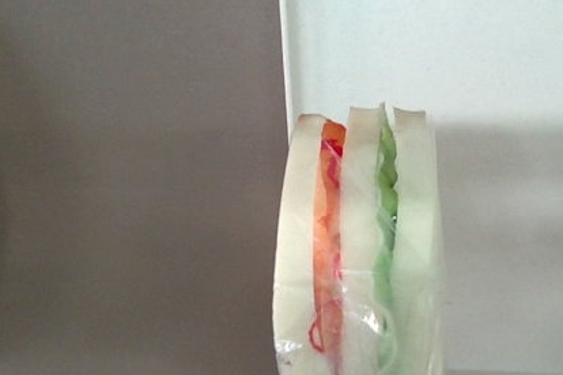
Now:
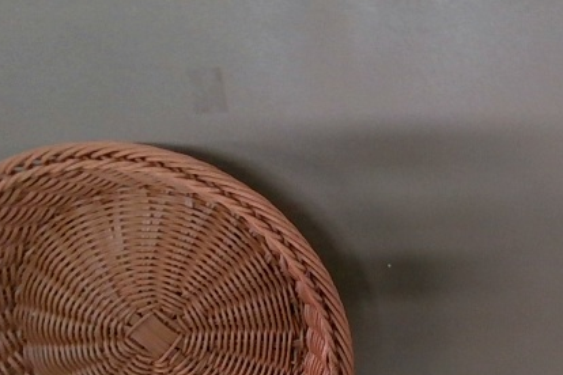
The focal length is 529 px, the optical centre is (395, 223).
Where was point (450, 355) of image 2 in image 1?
[94, 196]
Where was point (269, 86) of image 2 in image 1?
out of view
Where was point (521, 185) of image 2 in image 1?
out of view
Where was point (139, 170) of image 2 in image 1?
out of view
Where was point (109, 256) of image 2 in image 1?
out of view
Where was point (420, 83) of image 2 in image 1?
out of view
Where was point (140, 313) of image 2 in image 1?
out of view
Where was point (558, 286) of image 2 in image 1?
[213, 92]
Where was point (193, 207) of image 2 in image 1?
out of view
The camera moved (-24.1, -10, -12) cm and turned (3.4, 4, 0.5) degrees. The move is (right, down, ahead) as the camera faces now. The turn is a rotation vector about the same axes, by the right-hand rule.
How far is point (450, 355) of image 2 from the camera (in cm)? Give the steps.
In image 1: (94, 196)
Lens distortion: small
Without the rotation = (94, 196) rotated by (-3.4, -4, -0.5) degrees = (43, 230)
Parallax in x = 43 - 450 = -407 px
Pixels from centre = 43 - 395 = -352 px
Depth = (focal length × move right - pixels from centre × move ahead) / parallax = (529 × (-24.1) - (-352) × (-12)) / (-407) = (-12748.9 - 4224) / (-407) = -16972.9 / (-407) = 41.7 cm
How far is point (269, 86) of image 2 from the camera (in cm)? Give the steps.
In image 1: out of view, so can't triangulate
Estimated depth ≈ 36.0 cm
